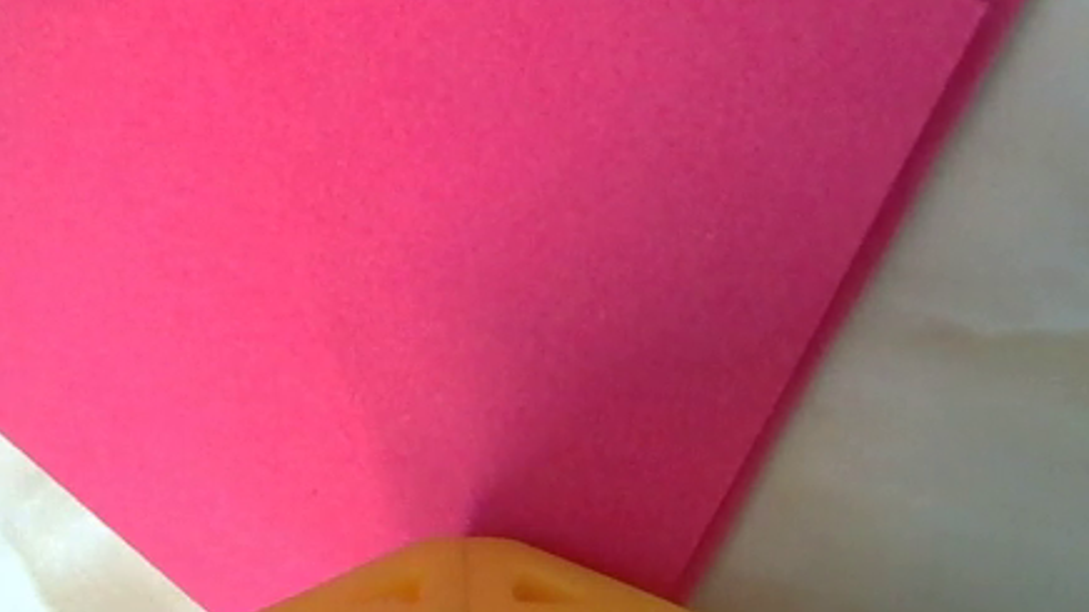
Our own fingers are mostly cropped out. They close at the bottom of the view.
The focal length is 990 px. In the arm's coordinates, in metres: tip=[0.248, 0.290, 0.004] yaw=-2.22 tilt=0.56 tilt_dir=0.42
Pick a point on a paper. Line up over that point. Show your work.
Paper: pixel (433, 163)
Going straight down, the gripper lands at: (476, 589)
Gap right in the image ≈ -0.002 m
Gap up in the image ≈ 0.041 m
Image right, in the arm's axes = (cos(yaw), sin(yaw)) = (cos(-2.22), sin(-2.22)) = (-0.605, -0.797)
Image up, in the arm's axes = (-sin(yaw), cos(yaw)) = (0.797, -0.605)
Move = gap right × image right + gap up × image up = -0.002 × (-0.605, -0.797) + 0.041 × (0.797, -0.605) = (0.034, -0.023) m
Goal = tip + move = (0.248, 0.290) + (0.034, -0.023) = (0.282, 0.267) m
Distance to move = √(0.034² + (-0.023)²) = 0.041 m
Lined up before moving (within 0.02 m)? 0.041 ≥ 0.02, so no
